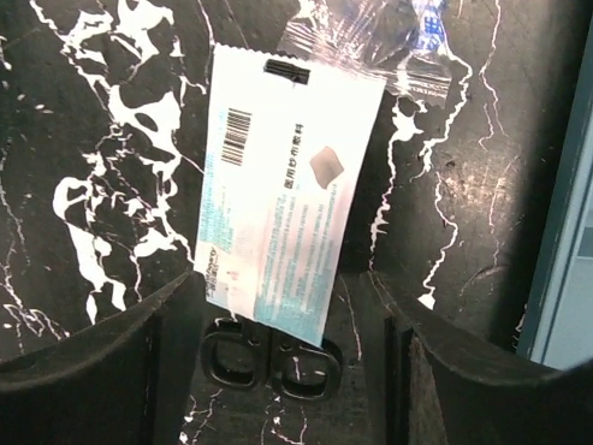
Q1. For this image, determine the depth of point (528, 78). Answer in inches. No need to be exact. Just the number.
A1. 6

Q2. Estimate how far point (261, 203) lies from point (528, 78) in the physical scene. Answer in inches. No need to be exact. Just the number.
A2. 4

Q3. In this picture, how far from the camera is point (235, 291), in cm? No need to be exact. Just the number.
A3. 19

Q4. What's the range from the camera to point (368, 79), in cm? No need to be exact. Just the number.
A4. 16

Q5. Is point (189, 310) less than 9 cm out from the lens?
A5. no

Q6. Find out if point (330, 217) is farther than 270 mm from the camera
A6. no

